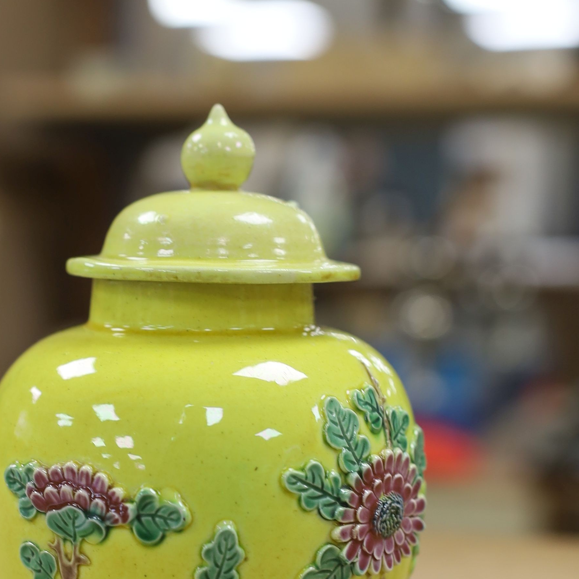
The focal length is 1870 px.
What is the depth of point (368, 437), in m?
0.544
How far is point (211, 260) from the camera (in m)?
0.542
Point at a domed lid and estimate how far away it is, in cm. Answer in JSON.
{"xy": [214, 225], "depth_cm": 54.3}
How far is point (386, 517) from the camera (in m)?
0.550
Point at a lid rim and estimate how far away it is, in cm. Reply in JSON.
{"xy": [211, 271], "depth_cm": 53.5}
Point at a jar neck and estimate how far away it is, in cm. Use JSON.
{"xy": [199, 305], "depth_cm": 54.7}
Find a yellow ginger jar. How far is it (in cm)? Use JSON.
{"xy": [203, 489], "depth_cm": 52.2}
